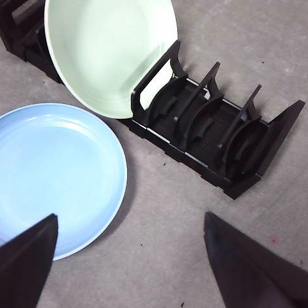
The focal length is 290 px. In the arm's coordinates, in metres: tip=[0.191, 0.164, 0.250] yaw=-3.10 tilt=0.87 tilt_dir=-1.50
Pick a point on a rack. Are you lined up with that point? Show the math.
Rack: at (209, 134)
Spot straight below the gripper: (135, 276)
Error right in the image: about 0.099 m
Error up in the image: about 0.178 m
Image right, in the arm's axes = (cos(yaw), sin(yaw)) = (cos(-3.10), sin(-3.10)) = (-0.999, -0.042)
Image up, in the arm's axes = (-sin(yaw), cos(yaw)) = (0.042, -0.999)
Move = error right * image right + error up * image up = 0.099 * (-0.999, -0.042) + 0.178 * (0.042, -0.999) = (-0.091, -0.182) m
Target = tip + move = (0.191, 0.164) + (-0.091, -0.182) = (0.100, -0.018) m
Length of the move = sqrt((-0.091)^2 + (-0.182)^2) = 0.203 m
Lined up (within 0.02 m)? 0.203 >= 0.02, so no
